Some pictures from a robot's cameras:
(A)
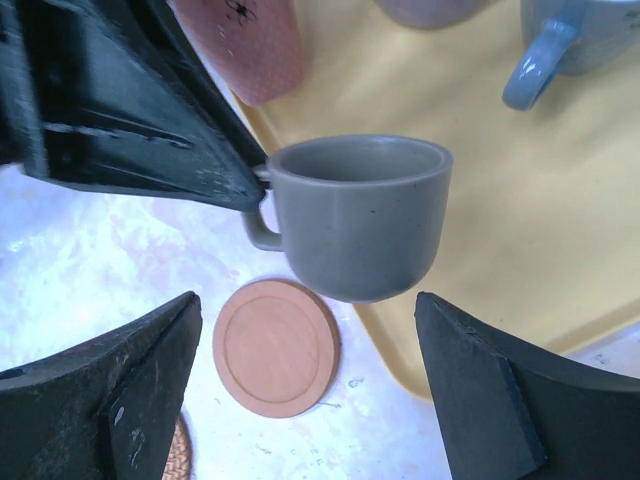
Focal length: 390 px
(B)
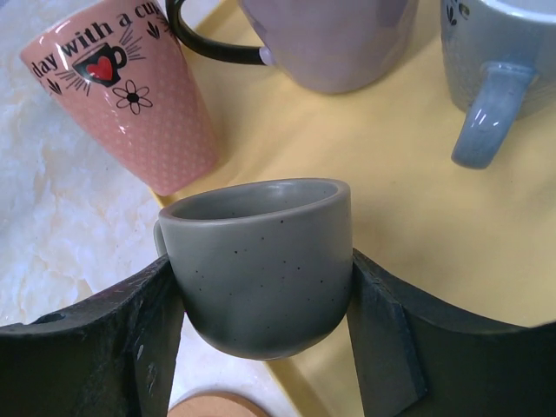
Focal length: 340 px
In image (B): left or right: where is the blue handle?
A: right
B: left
A

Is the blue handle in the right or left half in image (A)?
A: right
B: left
A

